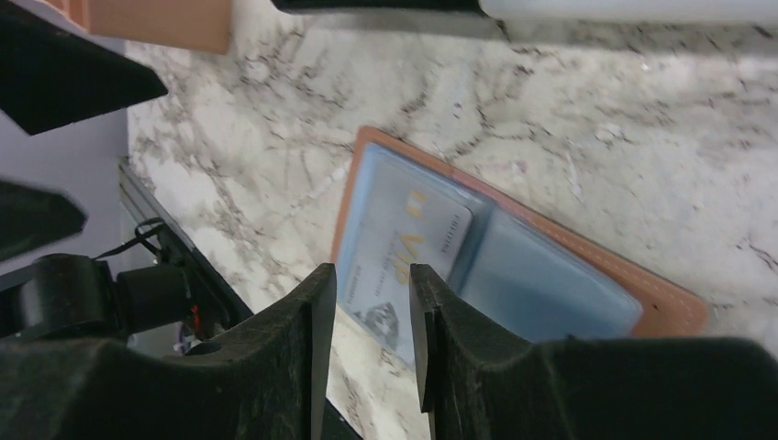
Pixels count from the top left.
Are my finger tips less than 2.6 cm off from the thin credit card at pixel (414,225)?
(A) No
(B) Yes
A
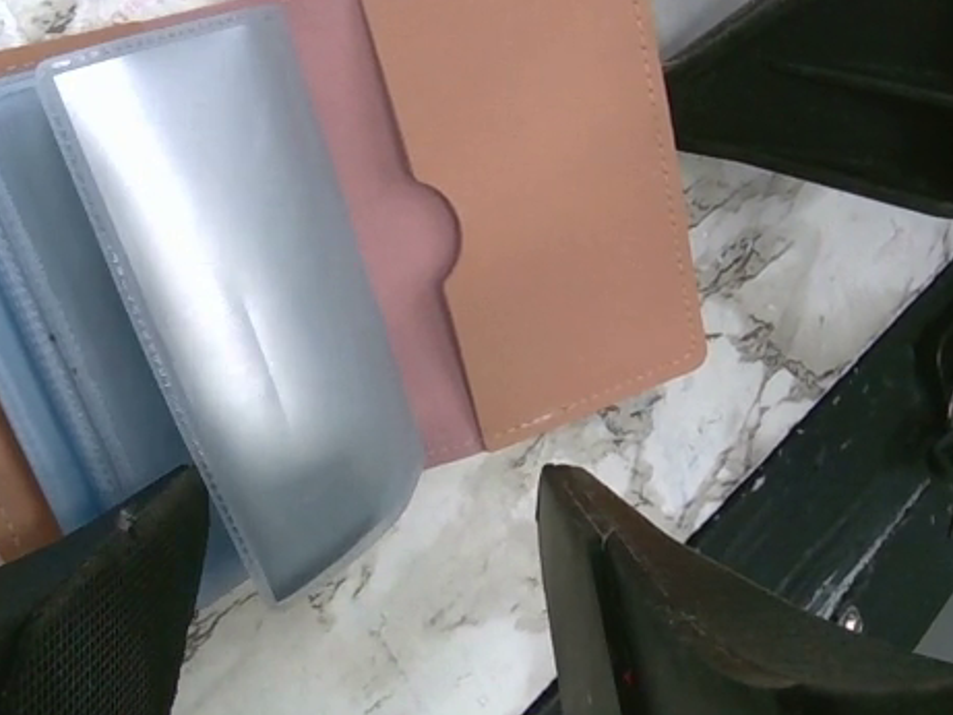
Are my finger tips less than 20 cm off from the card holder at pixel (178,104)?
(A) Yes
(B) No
A
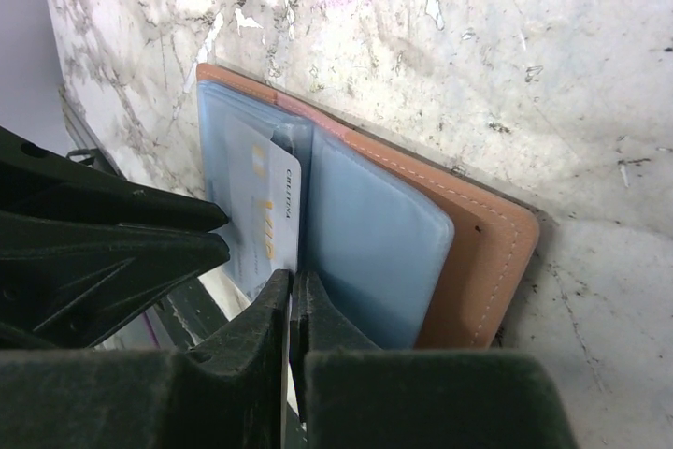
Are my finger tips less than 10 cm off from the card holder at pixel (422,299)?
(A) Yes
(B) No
A
